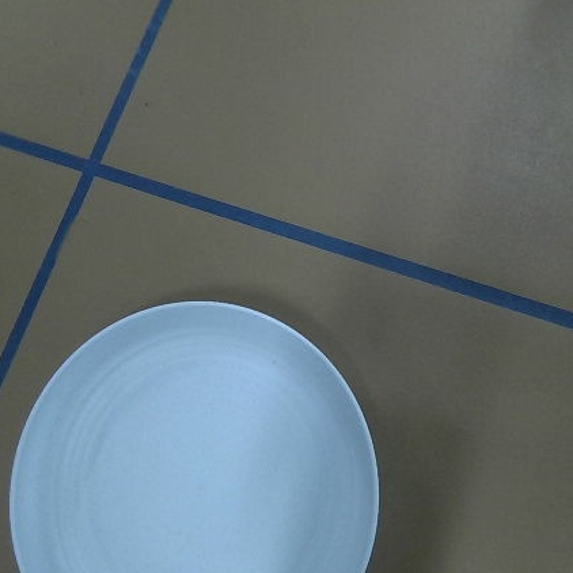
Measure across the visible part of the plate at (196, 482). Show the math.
Real size ≈ 22.7 cm
Edge pixels: (14, 468), (375, 468)
Size in pixels = 375 - 14 = 361 px
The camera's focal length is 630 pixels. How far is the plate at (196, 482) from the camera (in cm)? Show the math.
Depth = focal length × real size / size in pixels = 630 × 22.7 / 361 = 39.6 cm
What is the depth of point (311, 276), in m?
0.417
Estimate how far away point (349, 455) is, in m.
0.378
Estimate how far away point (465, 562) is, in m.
0.373
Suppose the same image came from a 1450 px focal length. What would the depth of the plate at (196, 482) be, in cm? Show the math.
Depth = focal length × real size / size in pixels = 1450 × 22.7 / 361 = 91.2 cm
